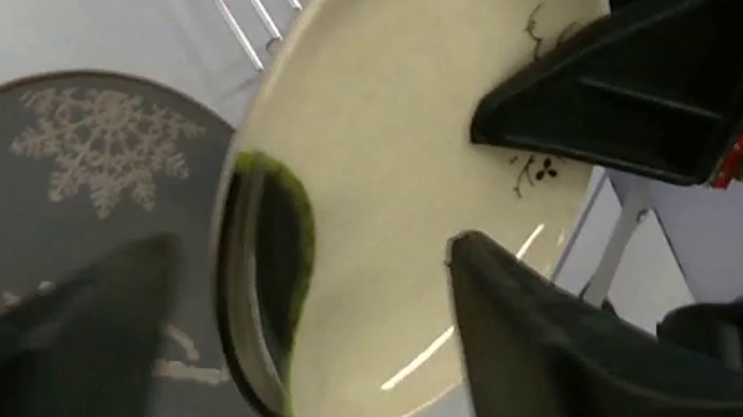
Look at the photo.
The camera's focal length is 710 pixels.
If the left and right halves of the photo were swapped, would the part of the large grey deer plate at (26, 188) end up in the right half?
yes
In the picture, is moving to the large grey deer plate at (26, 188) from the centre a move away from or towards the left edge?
towards
